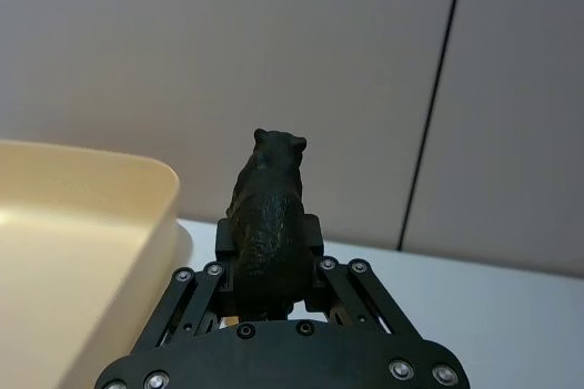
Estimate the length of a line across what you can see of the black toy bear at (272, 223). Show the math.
True size ≈ 2.6 cm
Edges: (230, 226), (303, 222)
Apparent size = sqrt((303 - 230)^2 + (226 - 222)^2) = 73 px
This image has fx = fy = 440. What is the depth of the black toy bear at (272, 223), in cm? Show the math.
Distance = focal length * true size / apparent size = 440 * 2.6 / 73 = 15.7 cm
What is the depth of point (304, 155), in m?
0.409
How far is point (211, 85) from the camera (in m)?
0.393
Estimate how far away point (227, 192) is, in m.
0.444
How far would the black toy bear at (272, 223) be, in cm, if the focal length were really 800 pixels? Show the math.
Distance = focal length * true size / apparent size = 800 * 2.6 / 73 = 28.5 cm
